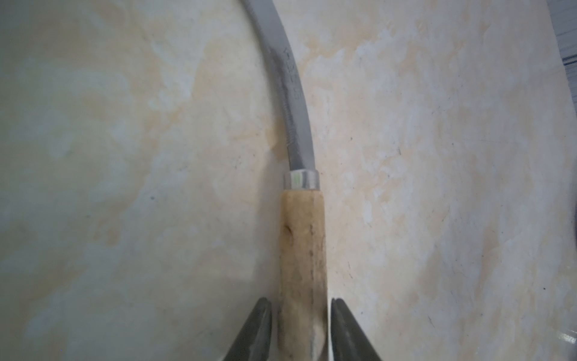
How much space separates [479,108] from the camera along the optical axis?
16.7 cm

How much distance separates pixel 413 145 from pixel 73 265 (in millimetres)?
175

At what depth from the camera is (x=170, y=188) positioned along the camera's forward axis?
0.253 ft

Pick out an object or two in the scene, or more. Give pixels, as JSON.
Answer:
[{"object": "sickle", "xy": [302, 249]}]

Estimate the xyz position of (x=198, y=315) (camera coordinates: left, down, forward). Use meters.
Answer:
(0.039, 0.046, 0.080)

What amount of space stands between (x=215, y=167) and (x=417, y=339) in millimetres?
166

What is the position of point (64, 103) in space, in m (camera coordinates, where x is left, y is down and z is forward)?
(0.075, -0.027, 0.065)

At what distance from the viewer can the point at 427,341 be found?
142 mm

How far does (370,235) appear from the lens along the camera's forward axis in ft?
0.39

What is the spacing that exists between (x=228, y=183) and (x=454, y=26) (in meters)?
0.20

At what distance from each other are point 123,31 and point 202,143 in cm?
4.3

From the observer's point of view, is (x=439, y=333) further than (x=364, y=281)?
Yes

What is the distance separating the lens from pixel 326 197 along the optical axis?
107 mm

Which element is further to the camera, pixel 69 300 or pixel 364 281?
pixel 364 281

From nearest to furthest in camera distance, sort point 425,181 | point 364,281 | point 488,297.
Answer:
point 364,281 → point 425,181 → point 488,297

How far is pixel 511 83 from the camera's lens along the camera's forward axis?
188 mm

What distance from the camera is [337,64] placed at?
11.0cm

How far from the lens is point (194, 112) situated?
0.263 feet
